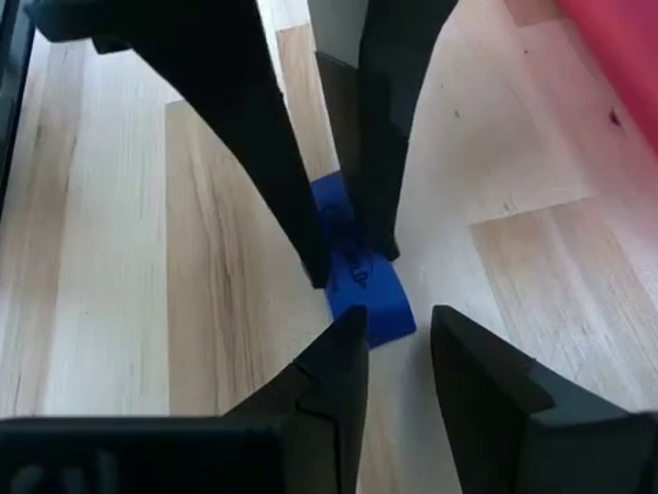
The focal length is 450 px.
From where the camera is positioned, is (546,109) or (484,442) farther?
(546,109)

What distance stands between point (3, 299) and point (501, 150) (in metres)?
0.156

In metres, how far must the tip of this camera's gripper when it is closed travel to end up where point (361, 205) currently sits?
0.035

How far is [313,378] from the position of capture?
0.228 feet

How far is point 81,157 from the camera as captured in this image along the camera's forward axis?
0.529 feet

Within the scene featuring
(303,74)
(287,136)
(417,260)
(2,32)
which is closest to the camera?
(287,136)

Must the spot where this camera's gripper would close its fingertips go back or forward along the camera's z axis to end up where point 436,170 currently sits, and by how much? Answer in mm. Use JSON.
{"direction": "forward", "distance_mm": 25}

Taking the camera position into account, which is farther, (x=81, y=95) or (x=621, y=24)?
(x=81, y=95)

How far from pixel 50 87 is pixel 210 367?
139 millimetres

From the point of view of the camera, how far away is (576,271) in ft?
0.367

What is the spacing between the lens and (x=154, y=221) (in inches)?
5.61

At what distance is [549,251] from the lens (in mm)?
115

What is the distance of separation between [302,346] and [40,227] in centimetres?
9.8

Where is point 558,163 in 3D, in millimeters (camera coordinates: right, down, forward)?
(68, -25, 127)

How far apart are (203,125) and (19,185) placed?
66mm

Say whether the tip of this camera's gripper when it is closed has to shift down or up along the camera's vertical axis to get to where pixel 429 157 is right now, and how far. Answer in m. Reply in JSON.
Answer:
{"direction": "up", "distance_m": 0.047}

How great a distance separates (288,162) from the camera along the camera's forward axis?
103 millimetres

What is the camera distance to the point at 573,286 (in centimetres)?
11.0

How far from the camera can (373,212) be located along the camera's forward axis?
0.121m

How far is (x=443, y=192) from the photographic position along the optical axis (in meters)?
0.129

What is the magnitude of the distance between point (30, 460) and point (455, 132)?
13.1 centimetres

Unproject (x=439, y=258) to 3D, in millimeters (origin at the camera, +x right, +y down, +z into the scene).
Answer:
(30, 3, 120)

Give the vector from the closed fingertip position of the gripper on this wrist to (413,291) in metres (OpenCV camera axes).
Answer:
(0.004, -0.007, 0.009)

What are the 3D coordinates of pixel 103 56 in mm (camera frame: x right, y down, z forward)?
(-91, -77, 186)

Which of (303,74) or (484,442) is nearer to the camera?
(484,442)

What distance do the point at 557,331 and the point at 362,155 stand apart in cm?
6.5

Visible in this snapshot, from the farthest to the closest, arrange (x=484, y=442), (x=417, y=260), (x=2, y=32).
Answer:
1. (x=2, y=32)
2. (x=417, y=260)
3. (x=484, y=442)
